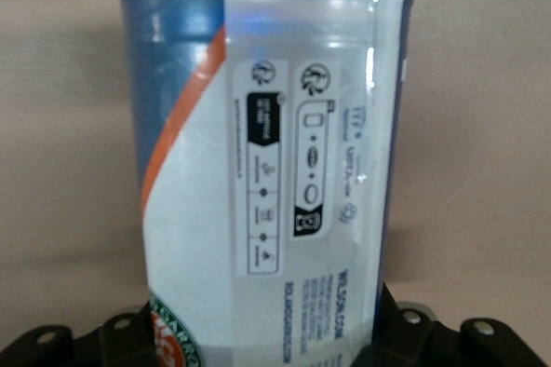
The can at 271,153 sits 10.2 cm from the gripper's fingertips.
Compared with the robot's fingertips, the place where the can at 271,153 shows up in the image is higher.
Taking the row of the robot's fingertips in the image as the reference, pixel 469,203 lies above it.
